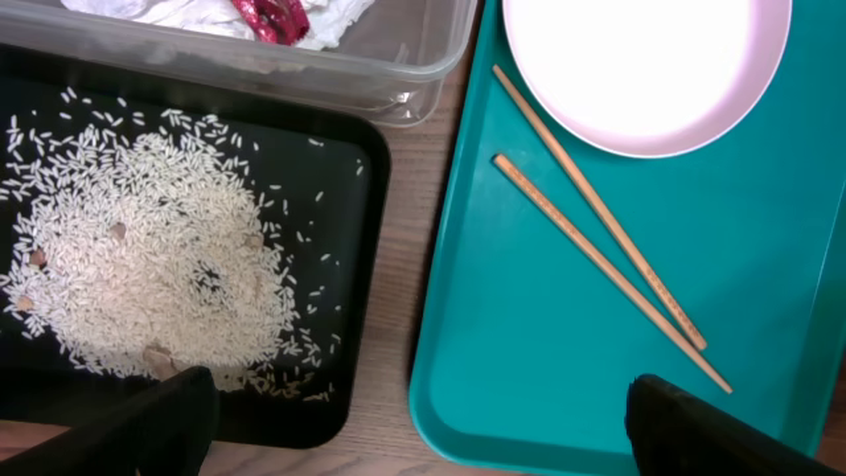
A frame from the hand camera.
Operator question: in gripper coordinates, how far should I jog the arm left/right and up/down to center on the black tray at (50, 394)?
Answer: 21.8 centimeters to the left; 11.9 centimeters down
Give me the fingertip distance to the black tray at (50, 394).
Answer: 27.3 centimeters
